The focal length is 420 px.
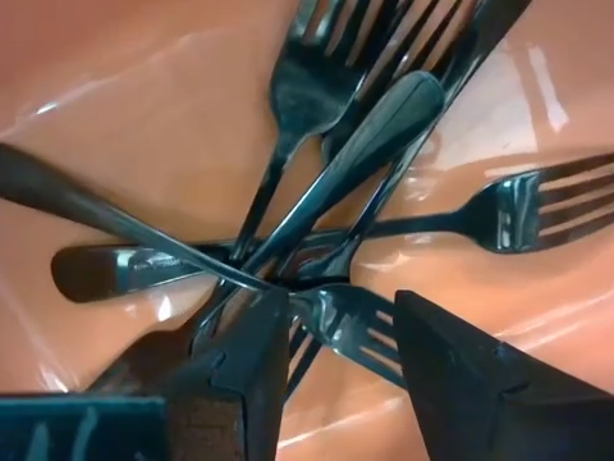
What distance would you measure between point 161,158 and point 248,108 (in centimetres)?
3.3

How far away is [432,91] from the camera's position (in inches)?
4.85

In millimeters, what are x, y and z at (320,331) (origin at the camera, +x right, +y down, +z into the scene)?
(4, 33, 137)

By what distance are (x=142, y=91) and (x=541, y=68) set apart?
12.4cm

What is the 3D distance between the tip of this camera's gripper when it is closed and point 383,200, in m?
0.042

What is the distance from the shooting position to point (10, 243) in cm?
14.0

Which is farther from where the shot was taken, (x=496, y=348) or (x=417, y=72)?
(x=417, y=72)

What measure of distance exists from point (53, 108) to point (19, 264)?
5.5 centimetres

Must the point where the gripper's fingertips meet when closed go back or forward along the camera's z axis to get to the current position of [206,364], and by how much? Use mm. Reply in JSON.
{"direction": "back", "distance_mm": 44}

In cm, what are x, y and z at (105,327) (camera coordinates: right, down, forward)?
(-7.3, 3.5, 14.9)

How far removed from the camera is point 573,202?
131 millimetres

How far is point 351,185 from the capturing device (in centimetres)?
13.2

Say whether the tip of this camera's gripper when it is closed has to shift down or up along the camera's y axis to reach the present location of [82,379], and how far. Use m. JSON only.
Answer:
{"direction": "down", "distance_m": 0.035}

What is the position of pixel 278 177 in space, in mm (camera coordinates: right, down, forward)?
(-9, -17, 133)

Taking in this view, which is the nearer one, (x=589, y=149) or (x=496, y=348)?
(x=496, y=348)

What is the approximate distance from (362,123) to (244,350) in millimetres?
81

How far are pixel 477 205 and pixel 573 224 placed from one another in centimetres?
3.3

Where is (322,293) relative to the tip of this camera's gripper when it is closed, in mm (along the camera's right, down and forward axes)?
(-5, 0, 26)

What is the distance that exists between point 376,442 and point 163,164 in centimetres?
13.2

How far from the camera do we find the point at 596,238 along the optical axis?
0.141 m

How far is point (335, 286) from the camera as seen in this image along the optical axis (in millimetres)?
135

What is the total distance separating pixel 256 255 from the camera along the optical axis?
0.137m

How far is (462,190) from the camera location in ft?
0.447

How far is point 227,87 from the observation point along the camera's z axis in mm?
128
